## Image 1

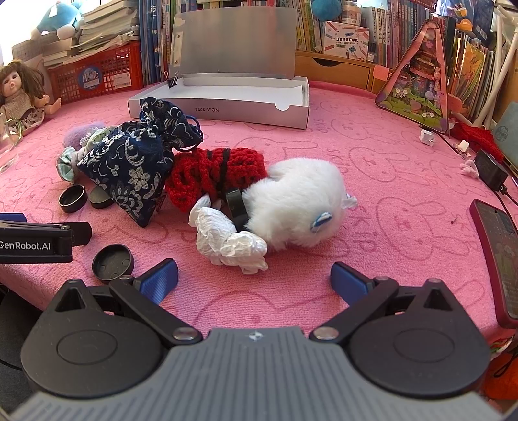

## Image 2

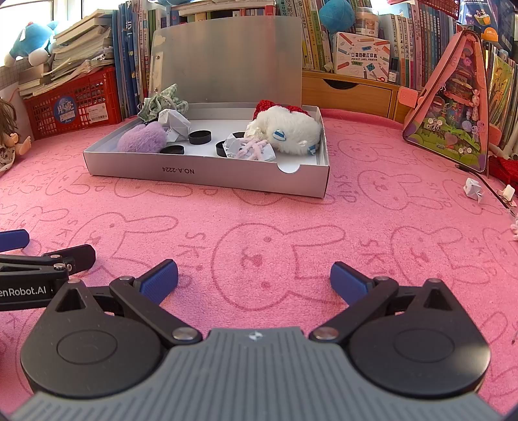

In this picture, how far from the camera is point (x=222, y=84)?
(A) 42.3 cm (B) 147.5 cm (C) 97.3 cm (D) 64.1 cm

A

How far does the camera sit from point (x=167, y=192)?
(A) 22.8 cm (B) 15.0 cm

A

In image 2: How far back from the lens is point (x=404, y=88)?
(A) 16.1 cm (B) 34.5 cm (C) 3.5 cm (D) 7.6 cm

B

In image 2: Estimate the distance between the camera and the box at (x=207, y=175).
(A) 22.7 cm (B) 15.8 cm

A

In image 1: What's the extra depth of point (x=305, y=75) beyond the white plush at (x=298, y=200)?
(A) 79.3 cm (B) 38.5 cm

B

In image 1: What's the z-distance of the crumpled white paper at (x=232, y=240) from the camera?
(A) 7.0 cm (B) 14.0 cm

B

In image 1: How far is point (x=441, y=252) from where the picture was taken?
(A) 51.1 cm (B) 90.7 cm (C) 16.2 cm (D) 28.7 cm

C

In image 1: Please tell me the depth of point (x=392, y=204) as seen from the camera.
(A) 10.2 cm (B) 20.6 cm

B

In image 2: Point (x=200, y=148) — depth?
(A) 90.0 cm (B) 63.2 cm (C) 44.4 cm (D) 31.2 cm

D

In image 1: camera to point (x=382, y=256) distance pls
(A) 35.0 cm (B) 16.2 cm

B

